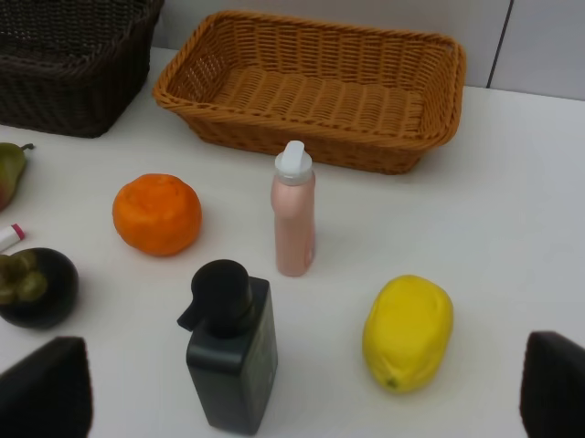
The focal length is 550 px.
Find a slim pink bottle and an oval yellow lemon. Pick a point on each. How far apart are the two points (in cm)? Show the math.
Slim pink bottle: at (294, 224), depth ~ 42.1 cm
Oval yellow lemon: at (409, 333), depth ~ 37.0 cm
Offset across the image ~ 10.5 cm
Depth offset = 42.1 - 37.0 = 5.1 cm
Distance = sqrt(offset across the image**2 + depth offset**2) = sqrt(10.5**2 + 5.1**2) = 11.7 cm
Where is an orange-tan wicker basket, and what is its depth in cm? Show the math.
Position in the image: (403, 151)
Edges: (161, 74), (460, 109)
Span in pixels = sqrt((460 - 161)**2 + (109 - 74)**2) = 301 px
Real span ~ 29.3 cm
Depth = focal length * real span / span in pixels = 550 * 29.3 / 301 = 53.5 cm
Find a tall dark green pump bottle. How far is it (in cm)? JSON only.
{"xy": [234, 365], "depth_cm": 30.4}
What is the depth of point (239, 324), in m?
0.305
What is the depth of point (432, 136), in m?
0.487
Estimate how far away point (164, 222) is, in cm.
45.3
